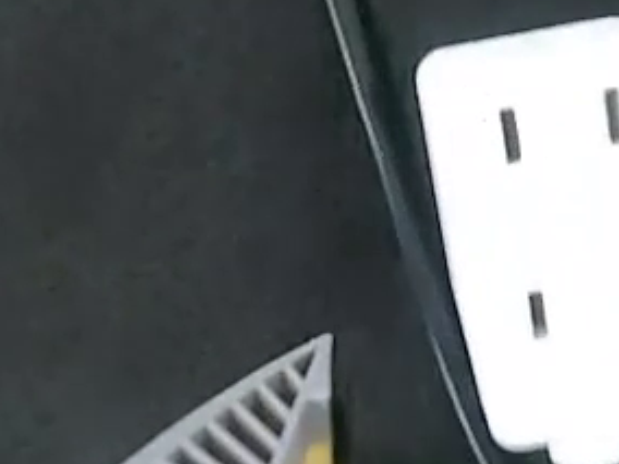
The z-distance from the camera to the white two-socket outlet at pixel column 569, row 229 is 11.9 cm.
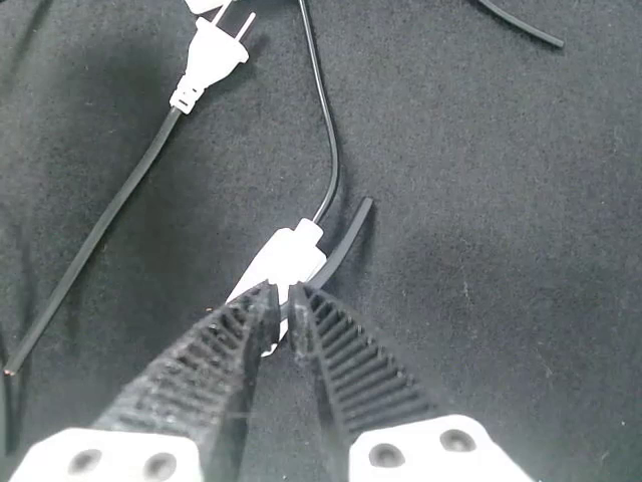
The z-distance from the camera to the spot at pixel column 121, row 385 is 19.1 cm.
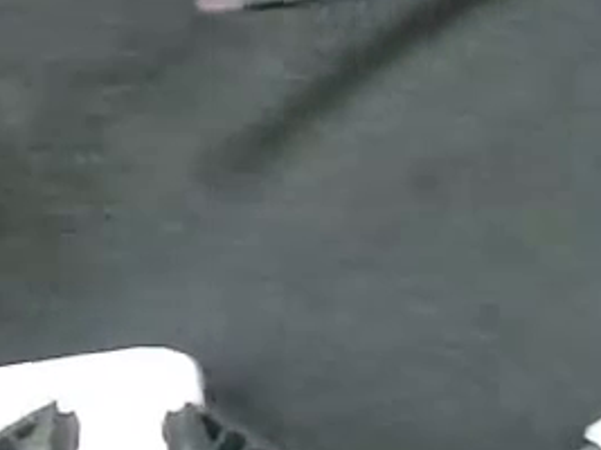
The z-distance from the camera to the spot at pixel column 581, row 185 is 19.2 cm.
